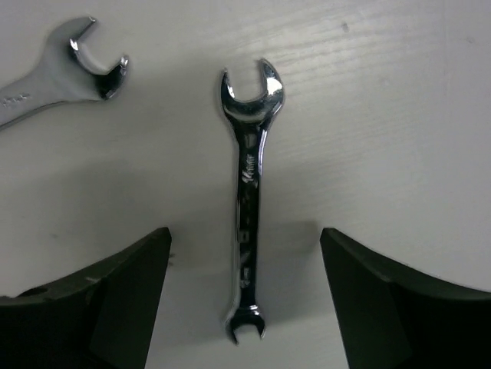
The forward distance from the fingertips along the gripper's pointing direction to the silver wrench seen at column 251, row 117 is 0.03m.
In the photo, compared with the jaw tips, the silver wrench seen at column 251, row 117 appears higher.
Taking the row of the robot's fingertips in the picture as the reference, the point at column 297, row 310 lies below it.
